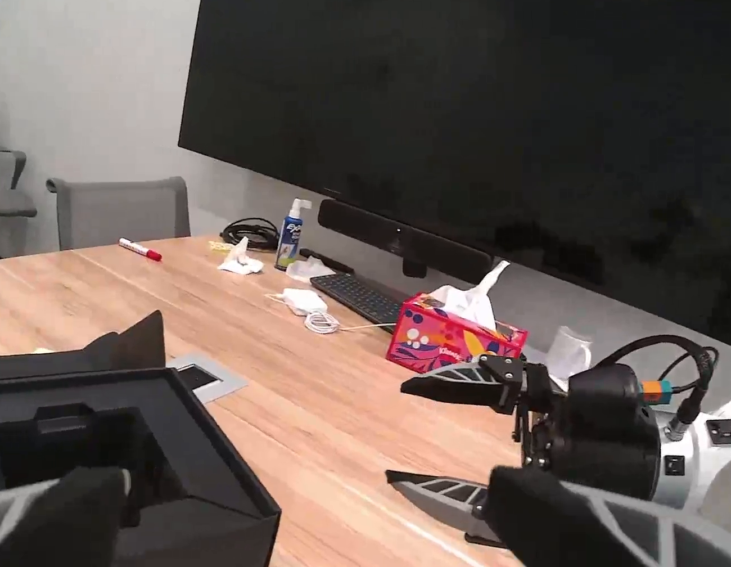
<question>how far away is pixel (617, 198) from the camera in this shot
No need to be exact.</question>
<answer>roughly 111 cm</answer>
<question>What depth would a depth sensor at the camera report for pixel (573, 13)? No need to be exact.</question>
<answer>roughly 110 cm</answer>
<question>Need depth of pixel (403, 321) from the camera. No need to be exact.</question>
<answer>roughly 103 cm</answer>
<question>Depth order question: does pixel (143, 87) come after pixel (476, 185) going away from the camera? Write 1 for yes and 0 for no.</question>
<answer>1</answer>
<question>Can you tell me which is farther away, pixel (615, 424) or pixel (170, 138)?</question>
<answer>pixel (170, 138)</answer>
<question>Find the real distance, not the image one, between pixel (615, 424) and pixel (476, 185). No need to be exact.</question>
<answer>roughly 99 cm</answer>
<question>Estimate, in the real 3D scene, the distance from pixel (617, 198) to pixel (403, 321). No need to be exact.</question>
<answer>roughly 50 cm</answer>
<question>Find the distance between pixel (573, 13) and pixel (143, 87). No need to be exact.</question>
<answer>roughly 143 cm</answer>
